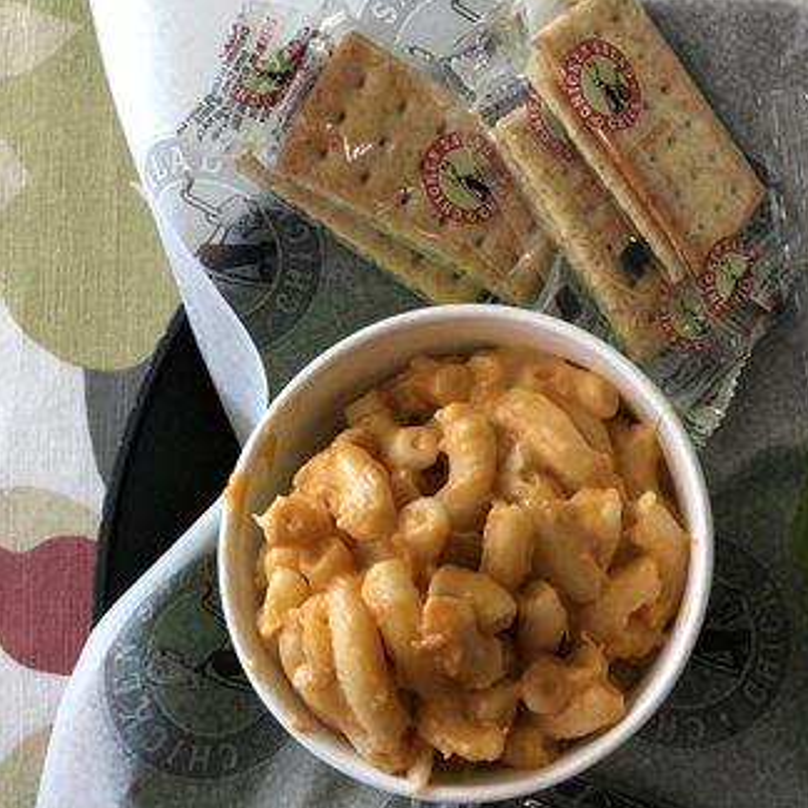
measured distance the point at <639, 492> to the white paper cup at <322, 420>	0.065 m
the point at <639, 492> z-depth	0.390 m
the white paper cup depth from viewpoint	0.404 m
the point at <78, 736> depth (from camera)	0.414 m
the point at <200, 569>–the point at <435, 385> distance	0.069 m
